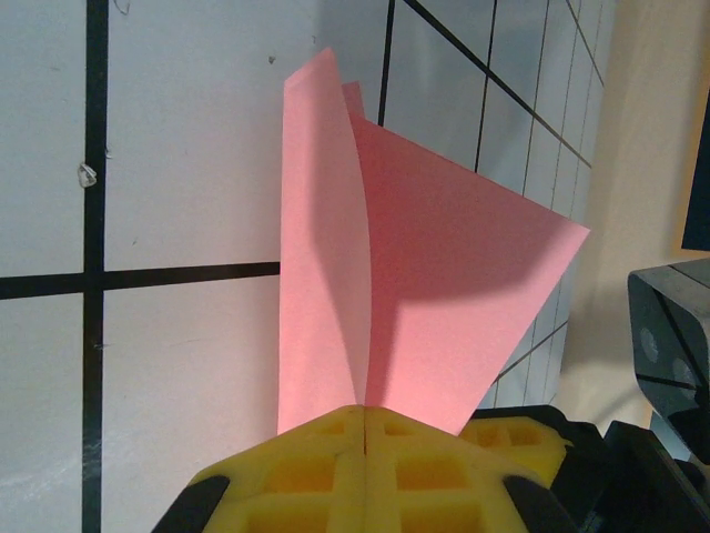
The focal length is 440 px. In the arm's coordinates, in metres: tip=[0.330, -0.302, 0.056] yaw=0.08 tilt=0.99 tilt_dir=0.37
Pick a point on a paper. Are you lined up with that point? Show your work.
Paper: at (419, 269)
Going straight down, the gripper lands at: (220, 374)
Error right in the image ≈ 0.042 m
Error up in the image ≈ 0.026 m
Image right, in the arm's axes = (cos(yaw), sin(yaw)) = (cos(0.08), sin(0.08)) = (0.997, 0.080)
Image up, in the arm's axes = (-sin(yaw), cos(yaw)) = (-0.080, 0.997)
Move = error right × image right + error up × image up = 0.042 × (0.997, 0.080) + 0.026 × (-0.080, 0.997) = (0.040, 0.029) m
New position = tip + move = (0.330, -0.302) + (0.040, 0.029) = (0.370, -0.273) m
Distance to move = √(0.040² + 0.029²) = 0.049 m
Lined up (within 0.02 m)? 0.049 ≥ 0.02, so no
